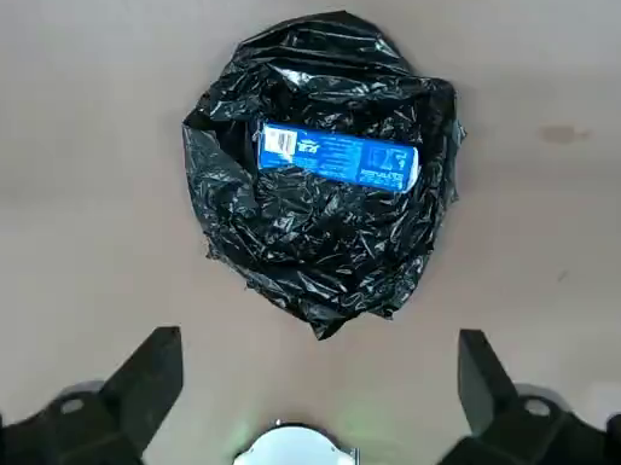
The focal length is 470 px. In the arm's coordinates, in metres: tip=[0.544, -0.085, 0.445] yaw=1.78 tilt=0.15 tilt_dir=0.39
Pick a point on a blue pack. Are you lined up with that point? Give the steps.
Blue pack: at (337, 155)
Going straight down, the gripper lands at: (336, 136)
Gap right in the image ≈ 0.002 m
Gap up in the image ≈ -0.022 m
Image right, in the arm's axes = (cos(yaw), sin(yaw)) = (cos(1.78), sin(1.78)) = (-0.208, 0.978)
Image up, in the arm's axes = (-sin(yaw), cos(yaw)) = (-0.978, -0.208)
Move = gap right · image right + gap up · image up = 0.002 · (-0.208, 0.978) + (-0.022) · (-0.978, -0.208) = (0.021, 0.007) m
Goal = tip + move = (0.544, -0.085) + (0.021, 0.007) = (0.565, -0.078) m
Length of the move = √(0.021² + 0.007²) = 0.022 m
Lined up (within 0.02 m)? 0.022 ≥ 0.02, so no
